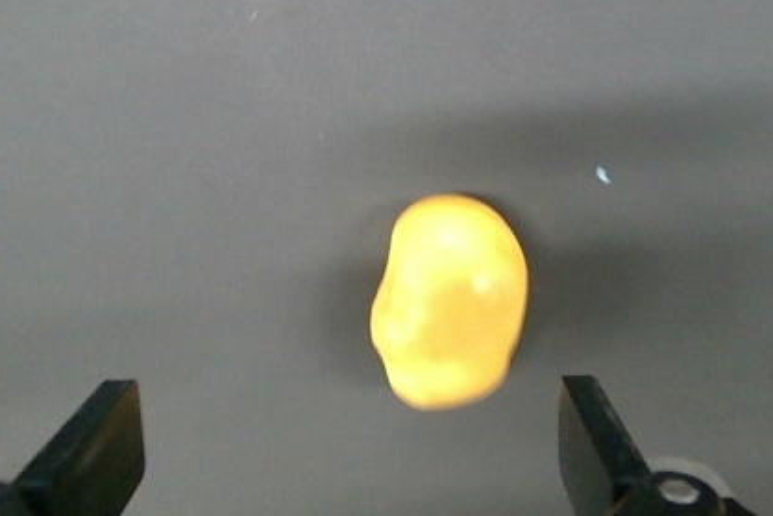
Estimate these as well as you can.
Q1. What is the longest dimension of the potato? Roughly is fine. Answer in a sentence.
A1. The span of the potato along its longest direction is 9 cm.

